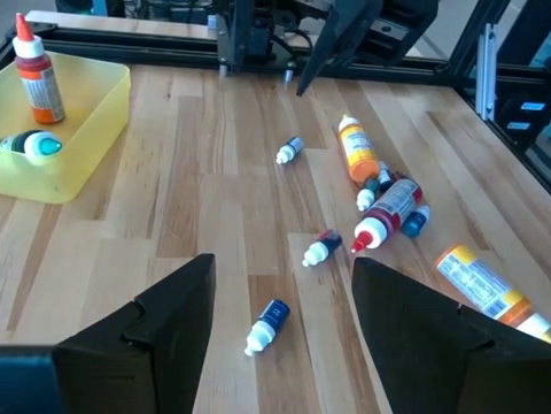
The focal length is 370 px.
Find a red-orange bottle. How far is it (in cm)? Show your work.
Location: (31, 61)
Opposite edges: (19, 73), (51, 63)
Size in pixels = √((51 - 19)² + (73 - 63)²) = 34 px
Actual size ≈ 3.5 cm
Depth = focal length × actual size / size in pixels = 370 × 3.5 / 34 = 38.1 cm
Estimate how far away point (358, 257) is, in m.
0.370
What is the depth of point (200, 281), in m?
0.085
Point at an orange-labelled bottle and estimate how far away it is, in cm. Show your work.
Location: (363, 165)
Opposite edges: (344, 152), (371, 144)
Size in pixels = √((371 - 344)² + (152 - 144)²) = 28 px
Actual size ≈ 3.4 cm
Depth = focal length × actual size / size in pixels = 370 × 3.4 / 28 = 44.9 cm
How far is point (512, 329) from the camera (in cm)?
6.5
